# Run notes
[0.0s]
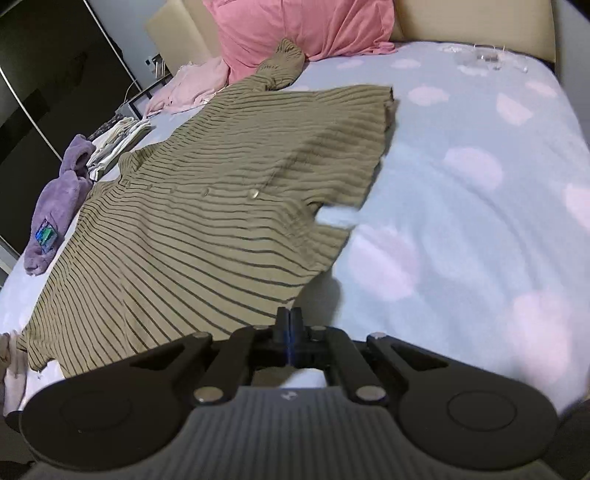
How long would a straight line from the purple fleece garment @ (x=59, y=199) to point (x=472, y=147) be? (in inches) 40.9
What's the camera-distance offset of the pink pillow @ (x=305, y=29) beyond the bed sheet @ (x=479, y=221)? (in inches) 17.3
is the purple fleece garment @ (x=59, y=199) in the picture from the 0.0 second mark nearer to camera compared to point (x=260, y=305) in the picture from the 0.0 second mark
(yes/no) no
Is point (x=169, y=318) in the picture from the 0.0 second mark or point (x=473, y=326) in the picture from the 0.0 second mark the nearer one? point (x=473, y=326) in the picture from the 0.0 second mark
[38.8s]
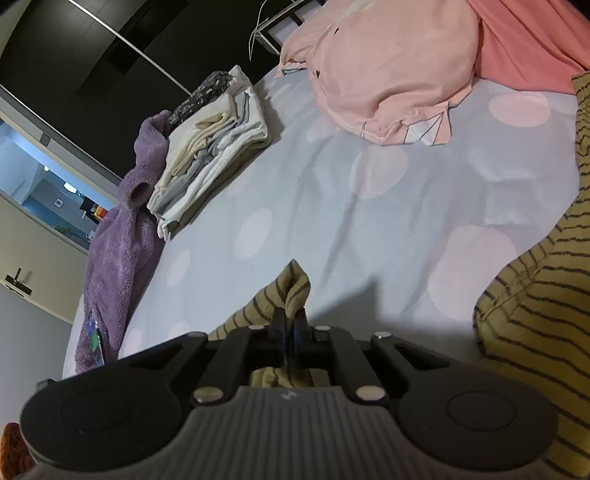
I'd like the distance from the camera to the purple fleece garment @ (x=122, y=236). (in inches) 19.8
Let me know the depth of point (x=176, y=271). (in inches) 17.4
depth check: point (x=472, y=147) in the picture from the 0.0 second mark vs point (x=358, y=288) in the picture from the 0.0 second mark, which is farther point (x=472, y=147) in the picture from the 0.0 second mark
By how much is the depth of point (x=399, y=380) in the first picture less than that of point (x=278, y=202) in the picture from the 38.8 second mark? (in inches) 10.9
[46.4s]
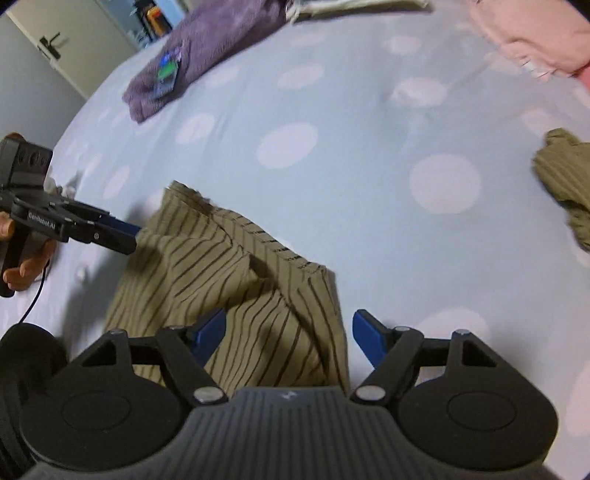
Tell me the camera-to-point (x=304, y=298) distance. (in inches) 8.0
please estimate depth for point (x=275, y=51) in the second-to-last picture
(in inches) 34.9
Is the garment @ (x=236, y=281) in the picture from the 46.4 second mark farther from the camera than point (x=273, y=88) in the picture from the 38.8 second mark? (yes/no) no
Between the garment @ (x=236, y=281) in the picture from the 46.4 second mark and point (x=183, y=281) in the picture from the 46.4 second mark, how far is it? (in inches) 2.2
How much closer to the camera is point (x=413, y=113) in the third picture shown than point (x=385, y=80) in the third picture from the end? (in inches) 6.2
